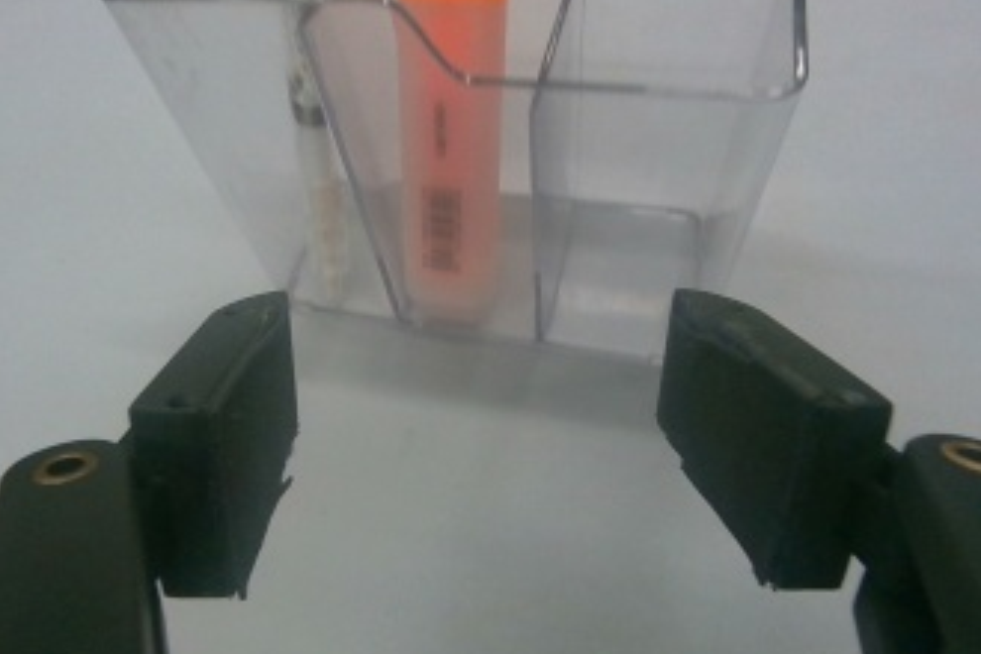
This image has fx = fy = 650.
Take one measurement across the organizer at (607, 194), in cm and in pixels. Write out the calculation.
Actual span ≈ 12.2 cm
Opposite edges: (206, 172), (768, 172)
Span in pixels = 768 − 206 = 562 px
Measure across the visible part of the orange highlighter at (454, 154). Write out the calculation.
Actual span ≈ 2.0 cm
Opposite edges: (402, 154), (497, 154)
Span in pixels = 497 − 402 = 95 px
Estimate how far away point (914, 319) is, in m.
0.172
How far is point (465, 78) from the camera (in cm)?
11.3
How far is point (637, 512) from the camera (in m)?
0.155
